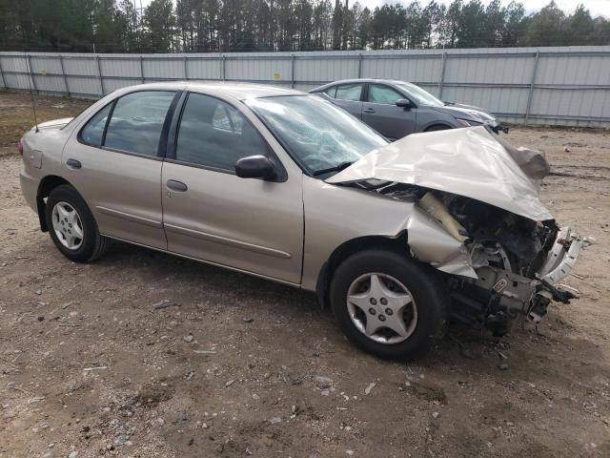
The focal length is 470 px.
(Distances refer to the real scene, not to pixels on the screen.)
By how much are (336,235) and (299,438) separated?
1.18 m

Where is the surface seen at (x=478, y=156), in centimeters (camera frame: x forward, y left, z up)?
(304, -113, 47)

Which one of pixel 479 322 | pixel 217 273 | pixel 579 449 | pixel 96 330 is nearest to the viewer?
pixel 579 449

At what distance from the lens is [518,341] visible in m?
3.23

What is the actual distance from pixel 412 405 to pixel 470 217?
1229mm

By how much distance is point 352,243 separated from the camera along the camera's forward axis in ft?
9.64

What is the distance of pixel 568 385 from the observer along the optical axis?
279 cm

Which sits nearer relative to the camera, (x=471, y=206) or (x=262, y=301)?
(x=471, y=206)

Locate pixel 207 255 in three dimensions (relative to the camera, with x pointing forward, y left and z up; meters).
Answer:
(3.57, 0.75, -0.20)

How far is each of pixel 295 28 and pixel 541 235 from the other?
2135 inches

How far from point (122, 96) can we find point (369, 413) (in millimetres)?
3277

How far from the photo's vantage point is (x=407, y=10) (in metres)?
50.2

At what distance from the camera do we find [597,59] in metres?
15.8

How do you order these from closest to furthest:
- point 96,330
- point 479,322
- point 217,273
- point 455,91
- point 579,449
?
point 579,449
point 479,322
point 96,330
point 217,273
point 455,91

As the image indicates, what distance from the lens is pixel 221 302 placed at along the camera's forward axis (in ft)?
12.1

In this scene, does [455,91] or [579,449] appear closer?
[579,449]

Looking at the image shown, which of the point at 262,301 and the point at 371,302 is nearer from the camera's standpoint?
the point at 371,302

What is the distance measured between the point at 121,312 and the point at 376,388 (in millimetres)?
2026

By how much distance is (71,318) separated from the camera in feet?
11.5

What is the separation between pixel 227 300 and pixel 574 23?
46905 millimetres

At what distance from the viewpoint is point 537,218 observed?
257cm

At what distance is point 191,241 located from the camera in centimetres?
359

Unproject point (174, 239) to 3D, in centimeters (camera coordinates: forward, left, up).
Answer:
(368, 103, -9)
